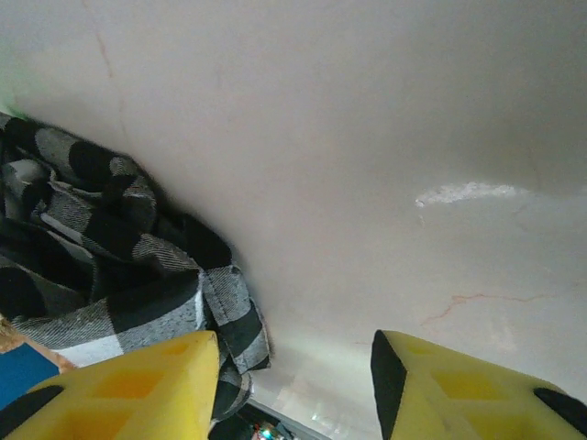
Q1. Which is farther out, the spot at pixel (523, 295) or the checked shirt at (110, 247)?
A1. checked shirt at (110, 247)

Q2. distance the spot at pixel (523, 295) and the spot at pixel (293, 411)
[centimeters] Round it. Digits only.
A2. 36

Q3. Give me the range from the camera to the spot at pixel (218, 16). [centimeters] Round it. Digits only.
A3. 10

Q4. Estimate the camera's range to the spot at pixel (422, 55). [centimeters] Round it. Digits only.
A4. 8

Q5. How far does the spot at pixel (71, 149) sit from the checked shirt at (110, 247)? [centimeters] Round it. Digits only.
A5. 7

